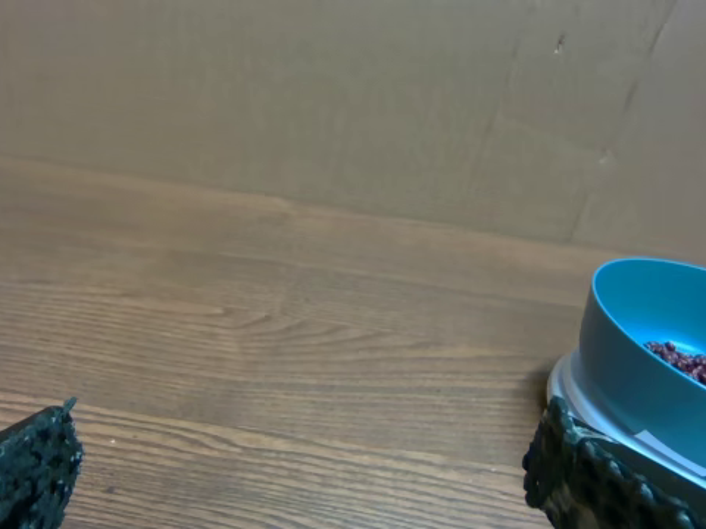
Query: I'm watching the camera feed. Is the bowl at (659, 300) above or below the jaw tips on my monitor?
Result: above
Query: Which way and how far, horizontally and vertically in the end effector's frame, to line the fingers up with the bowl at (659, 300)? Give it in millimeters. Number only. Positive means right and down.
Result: 261, 108
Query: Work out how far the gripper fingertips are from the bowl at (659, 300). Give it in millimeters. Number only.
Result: 371
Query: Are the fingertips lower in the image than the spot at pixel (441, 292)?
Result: yes
